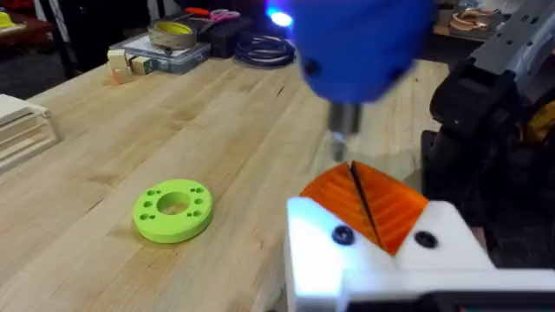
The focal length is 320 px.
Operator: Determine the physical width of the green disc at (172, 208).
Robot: About 8.5 cm
